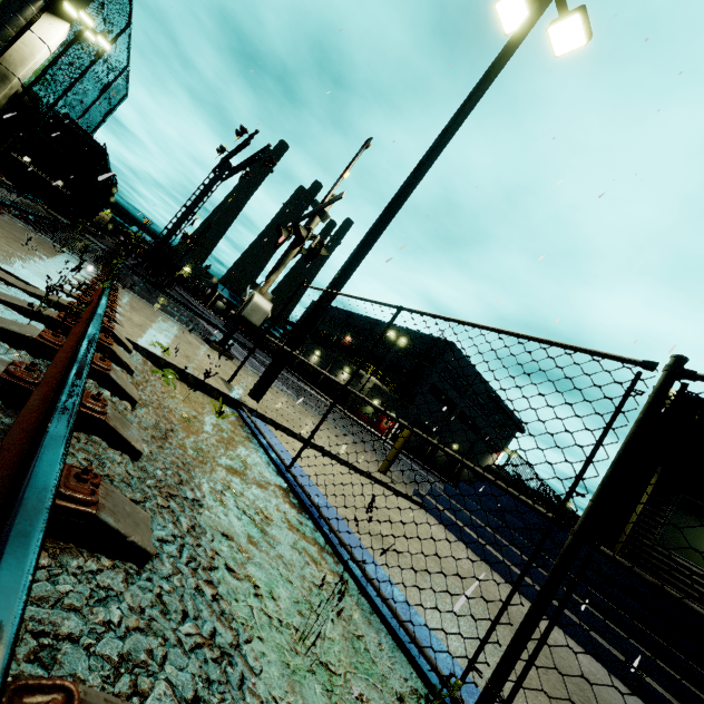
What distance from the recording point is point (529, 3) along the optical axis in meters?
7.40

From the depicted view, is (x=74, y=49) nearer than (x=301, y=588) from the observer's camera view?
No

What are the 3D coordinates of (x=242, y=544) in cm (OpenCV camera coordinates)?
(-61, 106, 198)

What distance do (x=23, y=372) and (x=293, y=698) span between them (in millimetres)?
1753

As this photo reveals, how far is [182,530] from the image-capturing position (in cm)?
168

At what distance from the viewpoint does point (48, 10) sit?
19.6 metres

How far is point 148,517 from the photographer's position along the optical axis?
144 centimetres

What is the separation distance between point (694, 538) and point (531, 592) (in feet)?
20.1

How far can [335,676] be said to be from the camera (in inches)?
59.7

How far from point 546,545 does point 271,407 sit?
6237 mm

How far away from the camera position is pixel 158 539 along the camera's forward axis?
1.48 meters

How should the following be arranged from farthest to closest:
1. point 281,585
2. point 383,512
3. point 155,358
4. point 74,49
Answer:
point 74,49 → point 383,512 → point 155,358 → point 281,585

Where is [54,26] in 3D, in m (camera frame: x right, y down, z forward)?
(-16.73, -18.29, 19.84)

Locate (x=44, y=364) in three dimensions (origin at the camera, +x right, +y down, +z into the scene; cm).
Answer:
(-185, 7, 213)

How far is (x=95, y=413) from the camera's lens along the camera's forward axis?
5.75 feet

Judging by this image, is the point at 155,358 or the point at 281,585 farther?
the point at 155,358

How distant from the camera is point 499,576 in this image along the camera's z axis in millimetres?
6195

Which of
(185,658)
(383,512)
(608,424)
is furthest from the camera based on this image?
(383,512)

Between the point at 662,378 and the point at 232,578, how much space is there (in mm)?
2439

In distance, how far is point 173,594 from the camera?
130cm

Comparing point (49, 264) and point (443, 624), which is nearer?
point (443, 624)

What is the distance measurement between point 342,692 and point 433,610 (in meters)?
1.60

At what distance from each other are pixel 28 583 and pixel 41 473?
35cm
